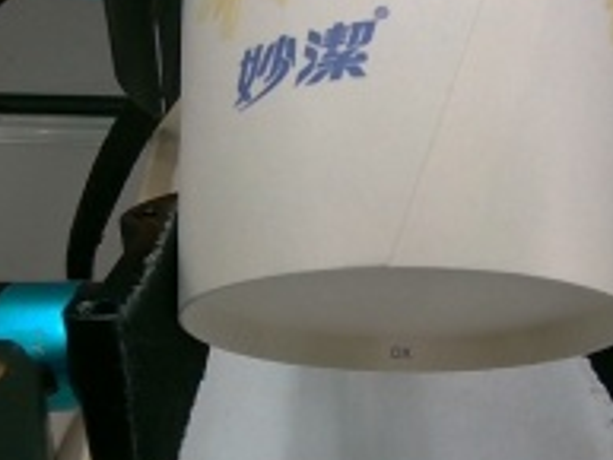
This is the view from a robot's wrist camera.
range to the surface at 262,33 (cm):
7.7
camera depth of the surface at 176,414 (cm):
9.2
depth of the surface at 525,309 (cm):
7.8
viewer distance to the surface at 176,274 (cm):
9.4
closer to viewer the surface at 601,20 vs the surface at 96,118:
surface at 601,20
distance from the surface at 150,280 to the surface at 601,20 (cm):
6.0
